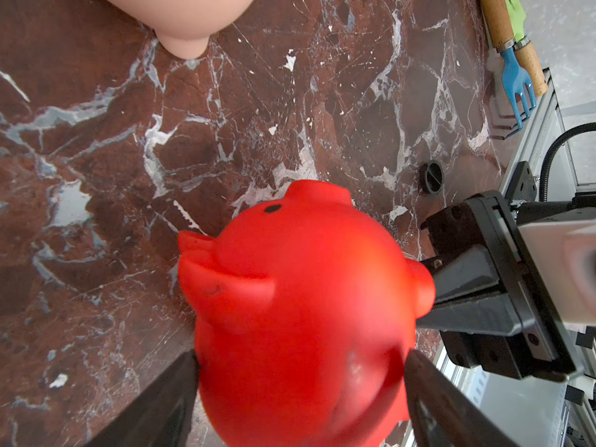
Relative to the camera, the spot at pixel column 215, row 351 sits at a depth of 88 mm.
Relative to the camera, the black round disc at pixel column 433, row 176 is deeper than the spot at pixel column 350, row 104 by 53 mm.
Relative to the camera, the spot at pixel column 77, row 208 sits at a depth of 122 mm.
In this image, the depth of the spot at pixel column 161, row 428 is roughly 72 mm.
